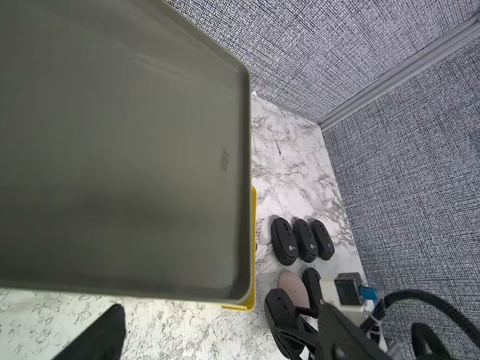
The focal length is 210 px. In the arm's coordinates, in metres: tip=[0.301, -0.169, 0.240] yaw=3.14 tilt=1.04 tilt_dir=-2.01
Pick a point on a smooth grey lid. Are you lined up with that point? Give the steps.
Smooth grey lid: pixel (79, 116)
Where the gripper would land if lowered vertically: (188, 309)
Gap right in the image ≈ -0.070 m
Gap up in the image ≈ 0.088 m
Image right, in the arm's axes = (cos(yaw), sin(yaw)) = (cos(3.14), sin(3.14)) = (-1.000, 0.002)
Image up, in the arm's axes = (-sin(yaw), cos(yaw)) = (-0.002, -1.000)
Move = gap right × image right + gap up × image up = -0.070 × (-1.000, 0.002) + 0.088 × (-0.002, -1.000) = (0.070, -0.088) m
Goal = tip + move = (0.301, -0.169) + (0.070, -0.088) = (0.371, -0.257) m
Distance to move = √(0.070² + (-0.088)²) = 0.112 m
Lined up (within 0.02 m)? 0.112 ≥ 0.02, so no
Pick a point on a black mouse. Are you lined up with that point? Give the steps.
Black mouse: pixel (282, 235)
Where the gripper would land if lowered vertically: (188, 309)
Gap right in the image ≈ 0.313 m
Gap up in the image ≈ 0.113 m
Image right, in the arm's axes = (cos(yaw), sin(yaw)) = (cos(3.14), sin(3.14)) = (-1.000, 0.002)
Image up, in the arm's axes = (-sin(yaw), cos(yaw)) = (-0.002, -1.000)
Move = gap right × image right + gap up × image up = 0.313 × (-1.000, 0.002) + 0.113 × (-0.002, -1.000) = (-0.313, -0.112) m
Goal = tip + move = (0.301, -0.169) + (-0.313, -0.112) = (-0.012, -0.281) m
Distance to move = √((-0.313)² + (-0.112)²) = 0.332 m
Lined up (within 0.02 m)? 0.332 ≥ 0.02, so no
